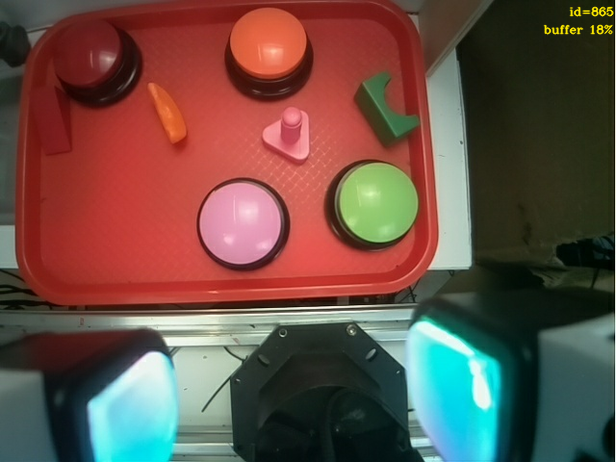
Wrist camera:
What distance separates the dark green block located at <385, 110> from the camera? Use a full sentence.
Seen from the camera, the dark green block located at <385, 110> lies at a depth of 0.289 metres.

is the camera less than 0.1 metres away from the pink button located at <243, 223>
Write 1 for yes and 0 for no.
0

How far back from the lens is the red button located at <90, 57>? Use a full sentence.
The red button located at <90, 57> appears at a camera distance of 0.271 metres.

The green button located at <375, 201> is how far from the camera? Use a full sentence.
The z-distance from the camera to the green button located at <375, 201> is 0.274 metres.

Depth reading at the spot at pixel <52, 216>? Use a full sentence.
As far as I can tell, the spot at pixel <52, 216> is 0.293 metres from the camera.

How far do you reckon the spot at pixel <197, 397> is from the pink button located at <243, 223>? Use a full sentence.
In the real scene, the spot at pixel <197, 397> and the pink button located at <243, 223> are separated by 0.167 metres, point to point.

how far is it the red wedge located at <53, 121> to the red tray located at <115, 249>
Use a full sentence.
Measured point to point, the red wedge located at <53, 121> and the red tray located at <115, 249> are 0.140 metres apart.

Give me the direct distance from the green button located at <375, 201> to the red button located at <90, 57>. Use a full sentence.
The actual distance between the green button located at <375, 201> and the red button located at <90, 57> is close to 0.288 metres.

